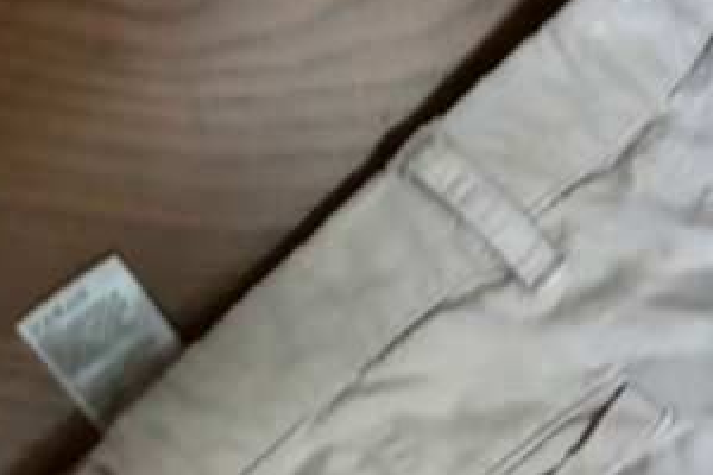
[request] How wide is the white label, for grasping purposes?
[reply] Roughly 3.6 cm.
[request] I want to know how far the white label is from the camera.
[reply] 22.8 cm.
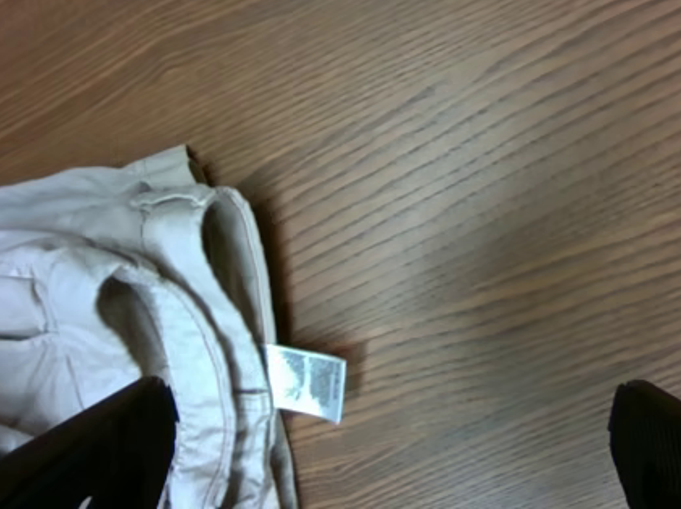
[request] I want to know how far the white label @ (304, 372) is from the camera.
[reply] 32.1 cm.
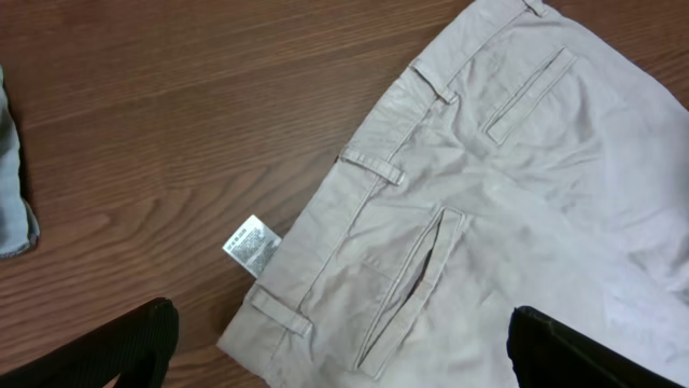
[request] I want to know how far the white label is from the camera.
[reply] 28.4 cm.
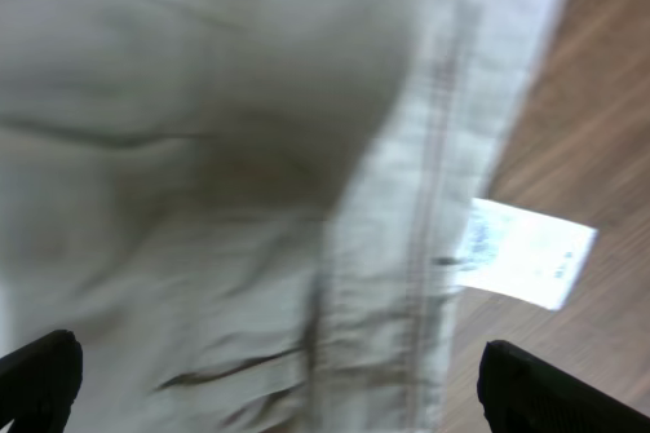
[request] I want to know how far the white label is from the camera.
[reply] 19.9 cm.
